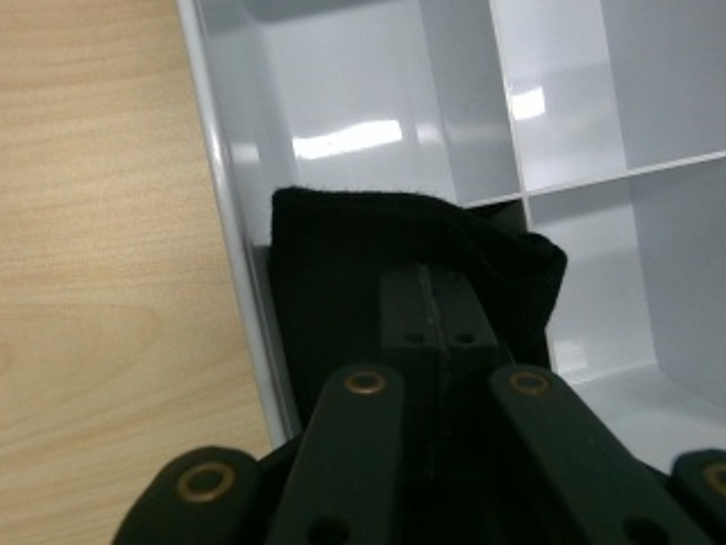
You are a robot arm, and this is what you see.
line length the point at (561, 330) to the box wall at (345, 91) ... 109 mm
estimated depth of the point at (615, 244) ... 170 mm
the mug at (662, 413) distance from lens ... not in the image
